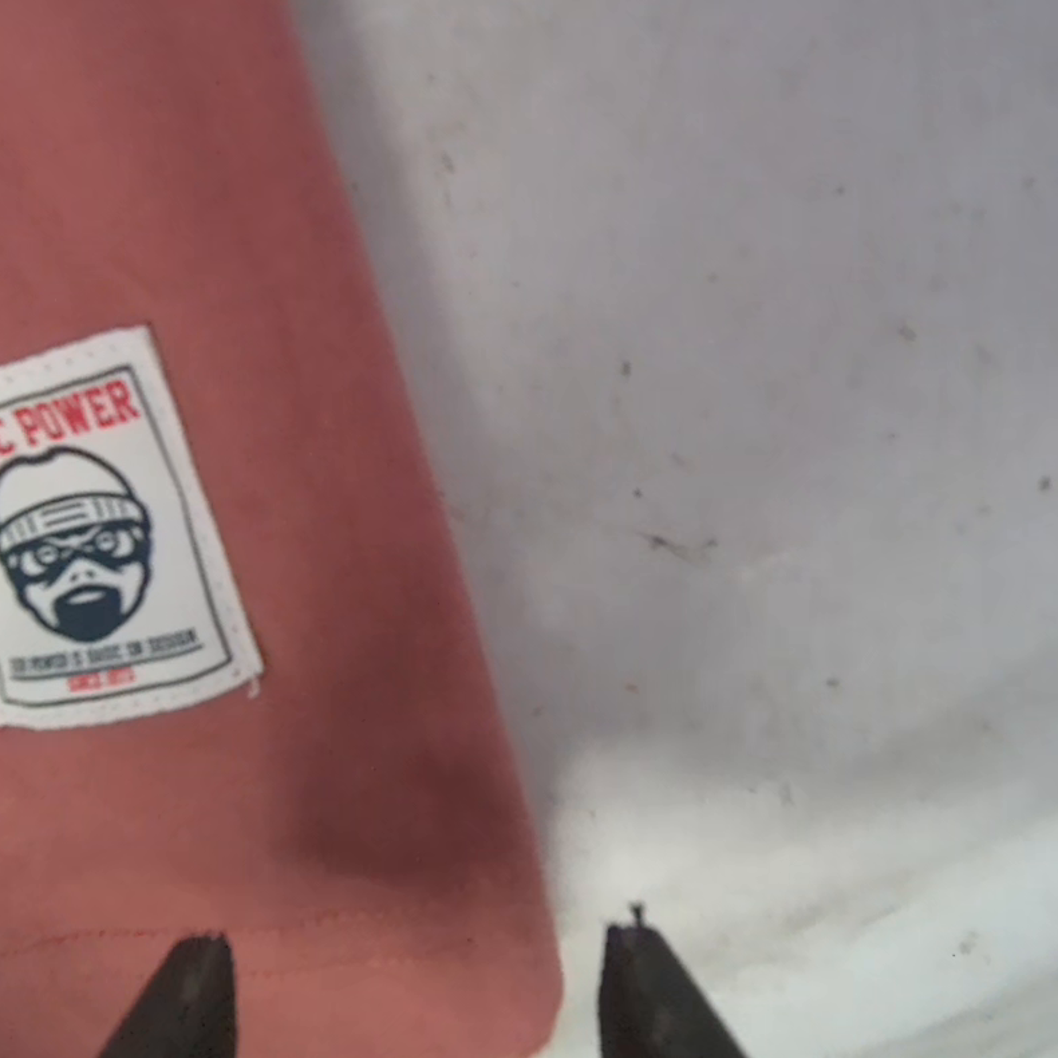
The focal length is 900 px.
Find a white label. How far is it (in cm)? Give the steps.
Position in the image: (44, 462)
Endpoints: (10, 365), (129, 717)
Span in the image = sqrt((129 - 10)**2 + (717 - 365)**2) = 372 px
Actual span ~ 4.6 cm
Distance from the camera = focal length * actual span / span in the image = 900 * 4.6 / 372 = 11.1 cm
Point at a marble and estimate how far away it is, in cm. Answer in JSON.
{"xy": [1018, 115], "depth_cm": 8.8}
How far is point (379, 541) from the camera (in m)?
0.110
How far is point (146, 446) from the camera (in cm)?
10.6
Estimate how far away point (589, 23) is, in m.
0.089
